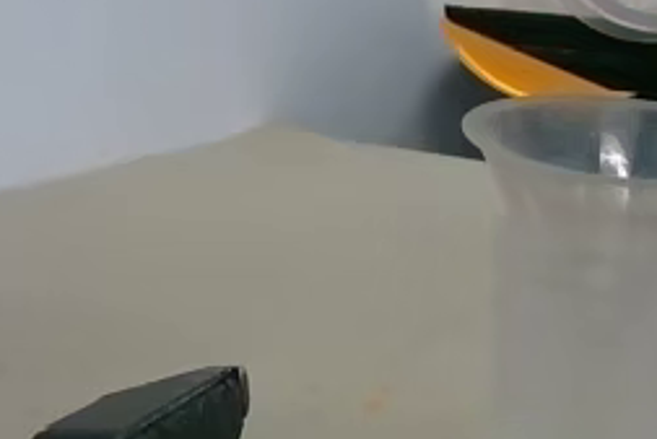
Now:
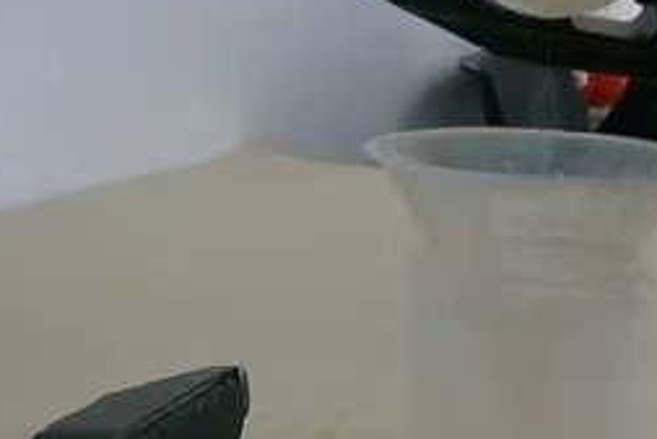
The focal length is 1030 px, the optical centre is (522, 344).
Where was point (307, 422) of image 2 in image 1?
[344, 398]
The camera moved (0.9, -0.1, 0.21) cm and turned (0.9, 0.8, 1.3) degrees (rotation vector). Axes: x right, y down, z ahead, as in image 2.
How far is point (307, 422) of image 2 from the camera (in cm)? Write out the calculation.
In image 1: (344, 398)
Lens distortion: small
Without the rotation = (344, 398) rotated by (-0.9, -0.8, -1.3) degrees = (330, 419)
Parallax in x = 330 - 307 = 23 px
Pixels from centre = 330 - 522 = -192 px
Depth = (focal length * move right - pixels from centre * move ahead) / parallax = (1030 * 0.9 - (-192) * 0.21) / 23 = (927 - (-40.32)) / 23 = 967.32 / 23 = 42.1 cm
